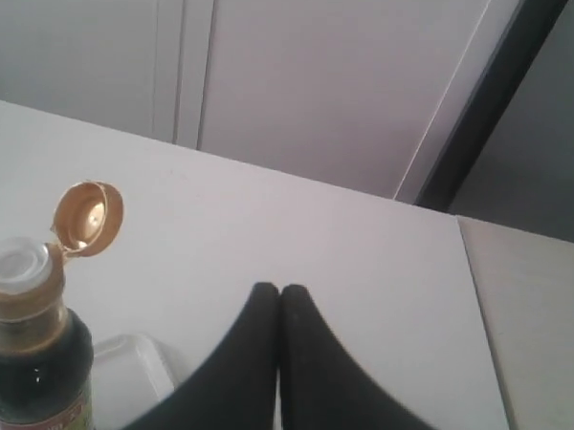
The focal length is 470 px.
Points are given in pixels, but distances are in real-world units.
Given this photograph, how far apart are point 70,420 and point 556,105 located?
970 mm

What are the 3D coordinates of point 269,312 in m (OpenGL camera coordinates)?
(-0.004, -0.020, -0.099)

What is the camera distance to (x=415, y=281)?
61.8 cm

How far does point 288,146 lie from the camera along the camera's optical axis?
111.9 centimetres

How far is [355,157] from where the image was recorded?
1.10m

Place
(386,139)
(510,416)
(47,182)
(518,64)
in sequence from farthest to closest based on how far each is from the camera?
(386,139)
(518,64)
(47,182)
(510,416)

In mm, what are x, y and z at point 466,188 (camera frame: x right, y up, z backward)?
(408, 60, -1084)

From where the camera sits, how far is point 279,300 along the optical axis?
10.6 cm

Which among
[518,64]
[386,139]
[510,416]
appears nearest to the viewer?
[510,416]

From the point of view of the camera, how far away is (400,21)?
0.89 metres

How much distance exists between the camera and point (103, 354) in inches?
18.07

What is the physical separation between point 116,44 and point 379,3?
567 mm

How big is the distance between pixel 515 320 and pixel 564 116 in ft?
1.74

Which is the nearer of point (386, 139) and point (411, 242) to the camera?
point (411, 242)

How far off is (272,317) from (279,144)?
3.412ft

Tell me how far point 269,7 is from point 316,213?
1.577 ft

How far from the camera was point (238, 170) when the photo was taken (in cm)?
72.7

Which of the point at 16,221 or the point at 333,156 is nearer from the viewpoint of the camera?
the point at 16,221

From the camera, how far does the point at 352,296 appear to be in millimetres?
579

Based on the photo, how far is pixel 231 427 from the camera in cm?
6.2

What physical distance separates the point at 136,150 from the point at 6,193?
18.6 cm

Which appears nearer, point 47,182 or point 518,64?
point 47,182

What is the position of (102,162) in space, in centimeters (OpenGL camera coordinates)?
(-26.7, 7.6, -68.0)
